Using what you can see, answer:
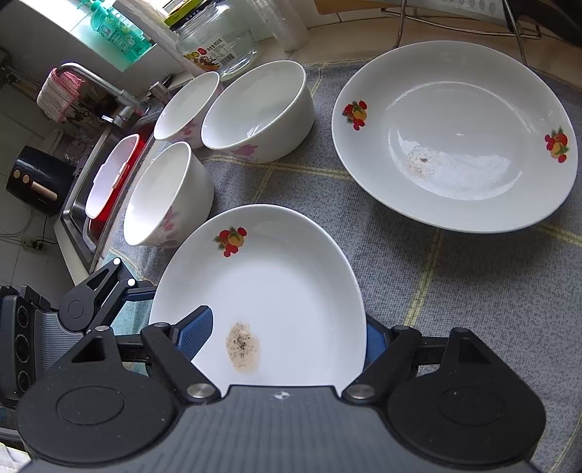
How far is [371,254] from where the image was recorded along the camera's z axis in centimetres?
16.3

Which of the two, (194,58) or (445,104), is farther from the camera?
(194,58)

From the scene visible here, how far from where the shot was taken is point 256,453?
38 mm

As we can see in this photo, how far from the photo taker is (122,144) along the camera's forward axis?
517 millimetres

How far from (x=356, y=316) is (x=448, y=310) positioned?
0.061m

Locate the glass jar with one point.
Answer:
[218, 40]

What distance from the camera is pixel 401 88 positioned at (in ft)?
0.584

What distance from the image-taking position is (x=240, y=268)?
0.672 ft

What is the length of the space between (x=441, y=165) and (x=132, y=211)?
284 millimetres

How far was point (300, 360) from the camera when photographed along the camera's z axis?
0.516 feet

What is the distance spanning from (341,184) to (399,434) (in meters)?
0.172

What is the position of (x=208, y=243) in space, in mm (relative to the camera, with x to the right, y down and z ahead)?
(-60, -5, 208)

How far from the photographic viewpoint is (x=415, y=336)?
84 millimetres

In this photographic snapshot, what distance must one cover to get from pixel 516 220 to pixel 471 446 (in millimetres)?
116

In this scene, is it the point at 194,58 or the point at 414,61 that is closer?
the point at 414,61

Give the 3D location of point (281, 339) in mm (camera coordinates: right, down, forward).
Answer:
(-2, 58, 170)

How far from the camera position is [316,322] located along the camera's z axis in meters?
0.160

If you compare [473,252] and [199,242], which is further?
[199,242]
